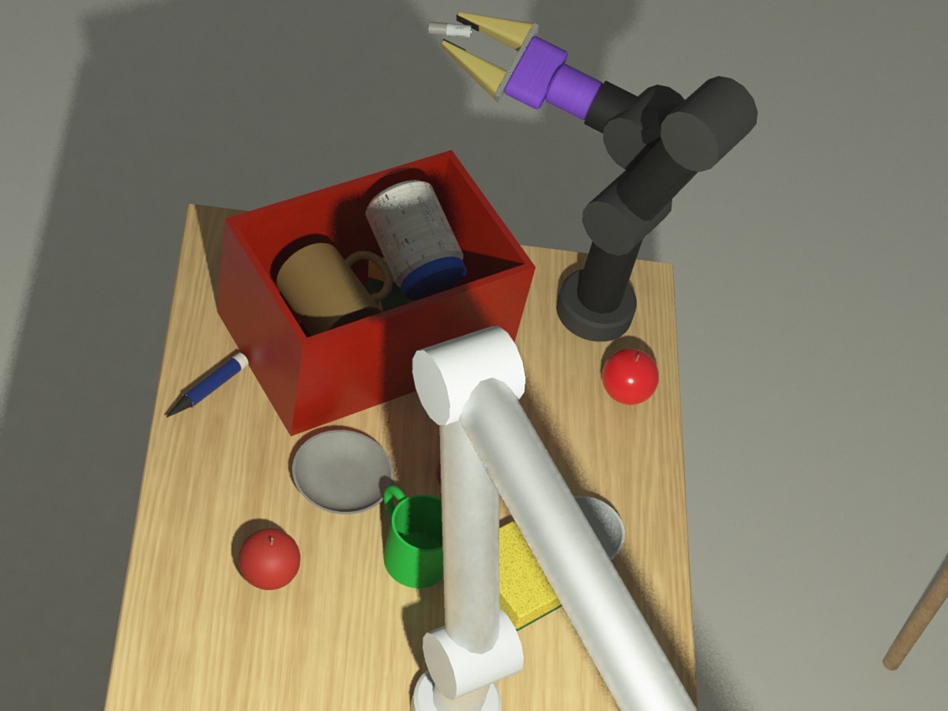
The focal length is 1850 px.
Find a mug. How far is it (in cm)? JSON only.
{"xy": [329, 287], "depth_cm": 210.8}
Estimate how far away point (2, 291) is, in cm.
323.3
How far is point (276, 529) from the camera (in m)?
2.00
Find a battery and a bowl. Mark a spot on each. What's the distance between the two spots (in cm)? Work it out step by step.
Battery: at (449, 29), depth ≈ 218.8 cm
Bowl: at (342, 472), depth ≈ 212.1 cm
Difference across the image ≈ 53.3 cm
Depth difference = 218.8 - 212.1 = 6.7 cm
Total distance = √(difference across the image² + depth difference²) = √(53.3² + 6.7²) = 53.7 cm
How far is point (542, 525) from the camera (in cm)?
157.0
